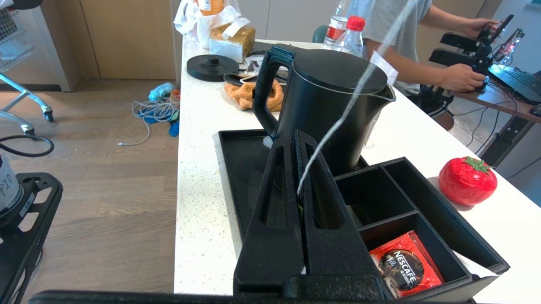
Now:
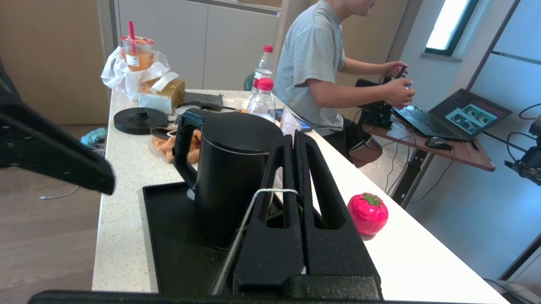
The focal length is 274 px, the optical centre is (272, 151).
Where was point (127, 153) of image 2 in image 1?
[200, 99]
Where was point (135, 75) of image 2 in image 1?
[206, 20]
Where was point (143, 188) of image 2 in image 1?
[219, 132]
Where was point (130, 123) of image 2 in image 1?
[202, 69]
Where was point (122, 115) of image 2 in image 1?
[194, 61]
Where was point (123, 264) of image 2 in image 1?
[203, 204]
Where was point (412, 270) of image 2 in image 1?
[528, 252]
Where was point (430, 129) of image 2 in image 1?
[537, 94]
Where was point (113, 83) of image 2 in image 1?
[184, 30]
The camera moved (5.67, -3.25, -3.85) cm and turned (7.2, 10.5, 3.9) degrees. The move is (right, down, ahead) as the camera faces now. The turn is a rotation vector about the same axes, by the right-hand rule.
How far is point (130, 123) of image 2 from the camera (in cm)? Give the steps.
Match in image 1: (202, 69)
Lens distortion: small
Corrected for the turn = (202, 69) rotated by (-7.2, -10.5, -3.9) degrees = (144, 108)
Disparity in y = 108 - 123 = -15 px
Pixels from centre = 108 - 151 = -43 px
Depth = (focal length * move down - pixels from centre * move ahead) / disparity = (274 * (-3.25) - (-43) * (-3.85)) / (-15) = (-890.5 - 165.55) / (-15) = -1056.05 / (-15) = 70.4 cm
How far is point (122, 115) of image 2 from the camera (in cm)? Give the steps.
Match in image 1: (194, 61)
Lens distortion: small
Corrected for the turn = (194, 61) rotated by (-7.2, -10.5, -3.9) degrees = (134, 100)
Disparity in y = 100 - 115 = -15 px
Pixels from centre = 100 - 151 = -51 px
Depth = (focal length * move down - pixels from centre * move ahead) / disparity = (274 * (-3.25) - (-51) * (-3.85)) / (-15) = (-890.5 - 196.35) / (-15) = -1086.85 / (-15) = 72.5 cm
